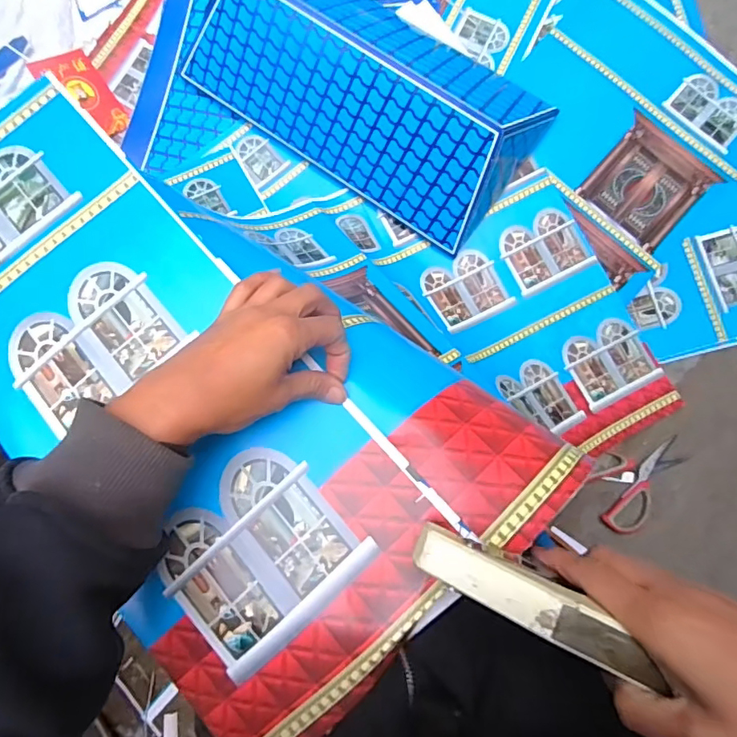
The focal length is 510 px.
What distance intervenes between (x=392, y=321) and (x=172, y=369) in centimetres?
40.0

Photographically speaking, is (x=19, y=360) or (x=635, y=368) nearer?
(x=19, y=360)

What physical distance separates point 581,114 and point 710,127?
194 millimetres

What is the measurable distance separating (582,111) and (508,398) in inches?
17.57

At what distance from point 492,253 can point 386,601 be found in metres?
0.568

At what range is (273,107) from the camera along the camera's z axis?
0.723 meters

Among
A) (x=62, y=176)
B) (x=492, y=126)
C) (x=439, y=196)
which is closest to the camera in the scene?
(x=62, y=176)

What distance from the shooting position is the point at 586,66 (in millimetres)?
770

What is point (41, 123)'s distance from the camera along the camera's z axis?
37.9 cm

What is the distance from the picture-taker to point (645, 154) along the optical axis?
781 millimetres

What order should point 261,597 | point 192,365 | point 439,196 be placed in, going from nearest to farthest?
1. point 192,365
2. point 261,597
3. point 439,196

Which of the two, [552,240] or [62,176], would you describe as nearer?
[62,176]

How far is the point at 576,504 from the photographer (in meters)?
0.791

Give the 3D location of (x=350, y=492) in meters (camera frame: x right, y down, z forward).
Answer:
(-0.014, 0.080, 0.349)

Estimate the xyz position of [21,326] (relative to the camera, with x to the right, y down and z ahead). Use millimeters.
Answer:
(-265, -32, 358)

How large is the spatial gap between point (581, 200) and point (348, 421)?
0.612 metres

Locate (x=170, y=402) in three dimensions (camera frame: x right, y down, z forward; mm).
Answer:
(-107, 18, 266)

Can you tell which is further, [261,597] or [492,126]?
[492,126]

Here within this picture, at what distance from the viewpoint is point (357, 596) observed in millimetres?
339

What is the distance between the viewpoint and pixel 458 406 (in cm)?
37.2

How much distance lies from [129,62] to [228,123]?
0.202 metres

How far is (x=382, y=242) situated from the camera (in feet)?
2.529

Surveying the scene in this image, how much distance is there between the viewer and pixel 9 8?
2.494ft
